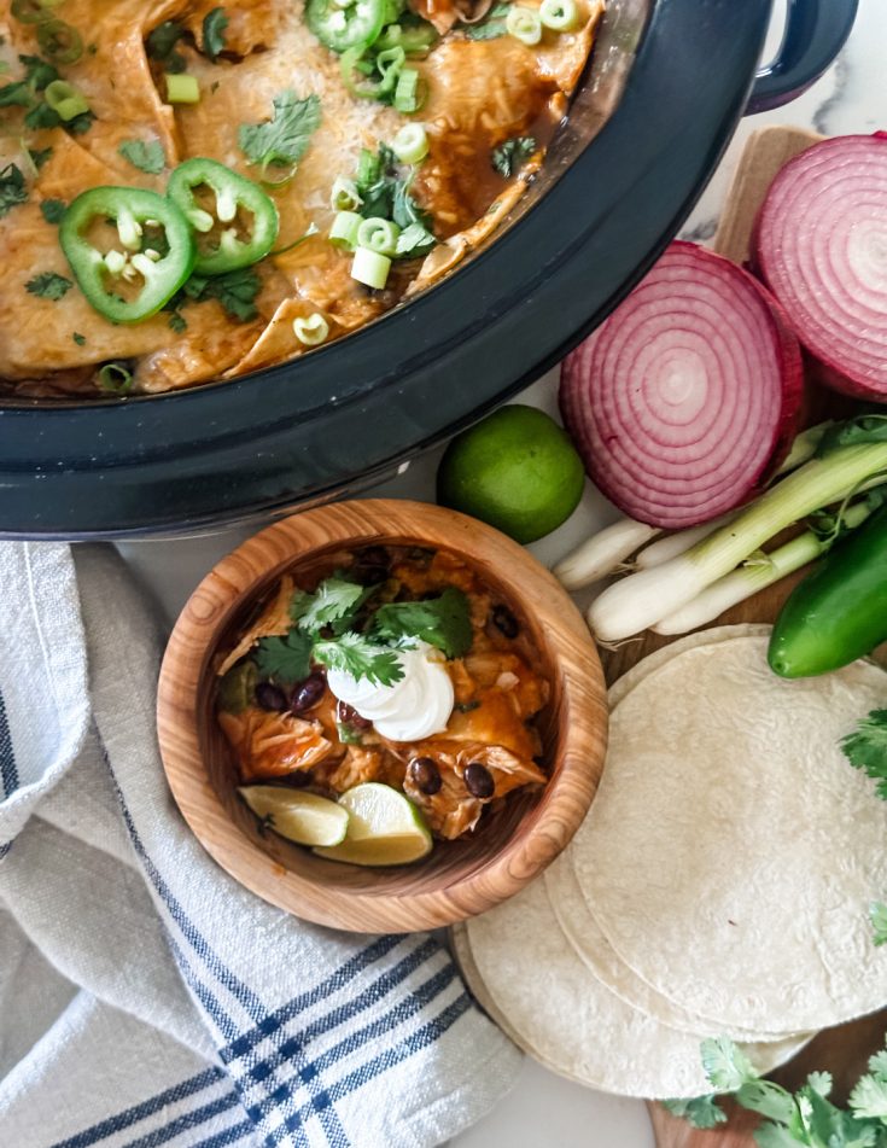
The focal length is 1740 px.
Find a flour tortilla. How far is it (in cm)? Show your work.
Location: (579, 1008)
Endpoints: (461, 933), (710, 1090)
Apparent size = √((710 − 461)² + (1090 − 933)²) = 294 px
Actual size ≈ 10.4 cm
Depth = focal length × actual size / apparent size = 1740 × 10.4 / 294 = 61.6 cm
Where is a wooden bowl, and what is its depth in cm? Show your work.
Location: (450, 862)
Endpoints: (161, 670), (595, 786)
Apparent size = √((595 − 161)² + (786 − 670)²) = 449 px
Actual size ≈ 14.9 cm
Depth = focal length × actual size / apparent size = 1740 × 14.9 / 449 = 57.7 cm
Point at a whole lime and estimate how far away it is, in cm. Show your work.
Location: (513, 473)
Endpoints: (441, 462), (583, 483)
Apparent size = √((583 − 441)² + (483 − 462)²) = 144 px
Actual size ≈ 4.9 cm
Depth = focal length × actual size / apparent size = 1740 × 4.9 / 144 = 59.2 cm
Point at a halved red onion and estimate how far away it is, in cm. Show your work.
Location: (686, 391)
Endpoints: (645, 522), (724, 258)
Apparent size = √((724 − 645)² + (522 − 258)²) = 276 px
Actual size ≈ 9.7 cm
Depth = focal length × actual size / apparent size = 1740 × 9.7 / 276 = 61.2 cm
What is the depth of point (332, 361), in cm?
49.0
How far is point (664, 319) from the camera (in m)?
0.612
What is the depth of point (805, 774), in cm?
62.4
